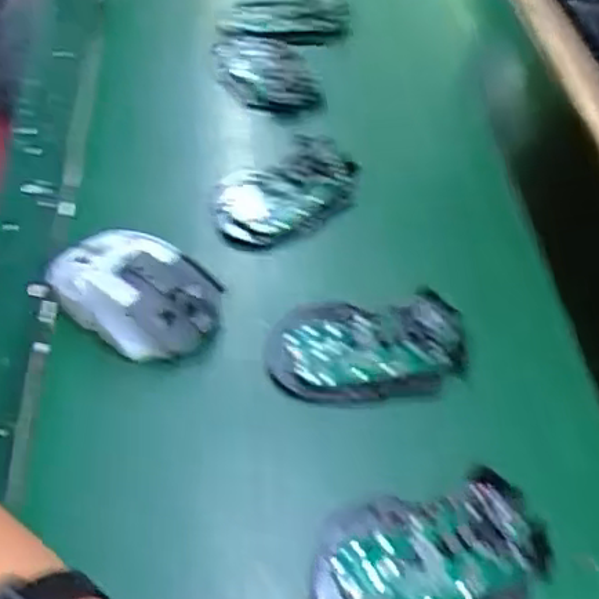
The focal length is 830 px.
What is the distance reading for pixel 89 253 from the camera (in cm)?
51.7

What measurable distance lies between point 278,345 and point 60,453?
0.146 m

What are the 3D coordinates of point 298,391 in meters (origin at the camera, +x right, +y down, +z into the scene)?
(0.000, 0.052, 0.472)

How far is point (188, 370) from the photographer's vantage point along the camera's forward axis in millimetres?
485

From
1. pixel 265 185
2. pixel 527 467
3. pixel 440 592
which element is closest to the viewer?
pixel 440 592

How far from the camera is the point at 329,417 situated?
476mm

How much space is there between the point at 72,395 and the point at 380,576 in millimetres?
211

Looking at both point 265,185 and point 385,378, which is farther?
point 265,185

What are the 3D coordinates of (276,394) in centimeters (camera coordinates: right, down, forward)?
(-1.3, 5.4, 47.7)

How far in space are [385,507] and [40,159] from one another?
0.373 metres

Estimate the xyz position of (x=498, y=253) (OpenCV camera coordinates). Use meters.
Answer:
(0.137, -0.032, 0.575)

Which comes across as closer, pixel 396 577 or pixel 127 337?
pixel 396 577

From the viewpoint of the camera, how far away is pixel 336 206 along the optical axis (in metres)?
0.588

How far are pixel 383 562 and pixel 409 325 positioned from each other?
5.83 inches

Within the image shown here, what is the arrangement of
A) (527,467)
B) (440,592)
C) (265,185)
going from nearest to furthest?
(440,592) < (527,467) < (265,185)

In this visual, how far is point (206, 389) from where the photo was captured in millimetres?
484

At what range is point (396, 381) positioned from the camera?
0.480 m

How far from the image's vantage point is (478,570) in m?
0.403

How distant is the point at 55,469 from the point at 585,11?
1.535 feet

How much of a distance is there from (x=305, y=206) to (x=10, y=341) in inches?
8.68

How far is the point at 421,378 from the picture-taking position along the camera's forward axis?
18.94 inches

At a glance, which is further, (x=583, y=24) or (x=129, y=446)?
(x=583, y=24)

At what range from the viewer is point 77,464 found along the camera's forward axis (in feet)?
1.620
